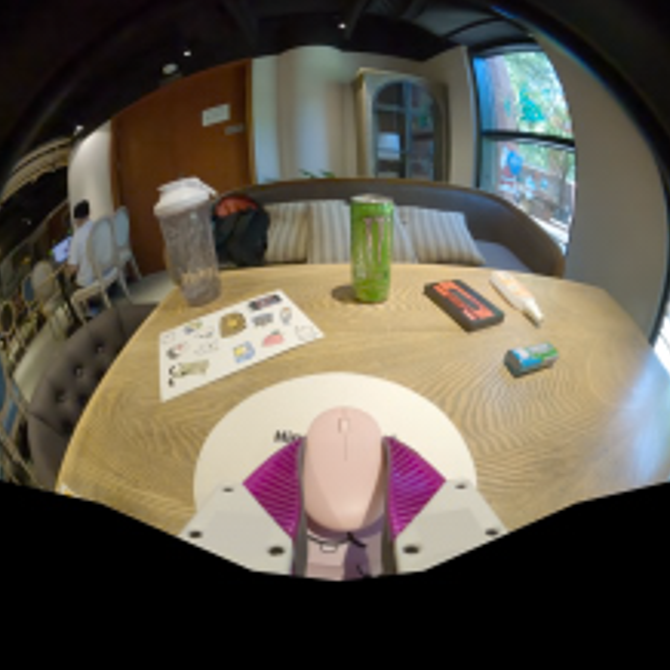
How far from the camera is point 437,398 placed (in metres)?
0.250

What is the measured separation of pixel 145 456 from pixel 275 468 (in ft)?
0.629

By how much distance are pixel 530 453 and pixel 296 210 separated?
1.346m

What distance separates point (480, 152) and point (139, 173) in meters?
3.650

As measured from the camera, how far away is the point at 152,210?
2.405 m

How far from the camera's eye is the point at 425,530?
6.6cm

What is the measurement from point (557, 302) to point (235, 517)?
0.591 m

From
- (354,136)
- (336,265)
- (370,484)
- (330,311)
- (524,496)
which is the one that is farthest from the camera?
(354,136)

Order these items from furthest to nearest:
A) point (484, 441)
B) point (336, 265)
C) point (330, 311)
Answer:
point (336, 265) > point (330, 311) > point (484, 441)

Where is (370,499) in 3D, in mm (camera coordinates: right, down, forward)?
(18, 84, 118)

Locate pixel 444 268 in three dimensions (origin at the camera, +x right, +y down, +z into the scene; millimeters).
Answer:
(218, -133, 496)

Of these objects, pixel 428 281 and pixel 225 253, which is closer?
pixel 428 281

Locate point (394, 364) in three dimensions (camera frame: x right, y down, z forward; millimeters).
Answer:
(66, 32, 293)

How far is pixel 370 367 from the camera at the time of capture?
0.291 meters

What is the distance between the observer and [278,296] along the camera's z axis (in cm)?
42.7

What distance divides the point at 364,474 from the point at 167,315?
0.436 meters

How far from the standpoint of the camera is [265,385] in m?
0.276

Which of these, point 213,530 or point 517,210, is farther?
point 517,210

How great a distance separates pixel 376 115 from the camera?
1788 mm

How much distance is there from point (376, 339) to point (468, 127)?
2463mm

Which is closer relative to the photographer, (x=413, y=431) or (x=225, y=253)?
(x=413, y=431)

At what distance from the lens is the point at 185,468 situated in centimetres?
19.3

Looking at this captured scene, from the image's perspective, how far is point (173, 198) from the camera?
0.304m
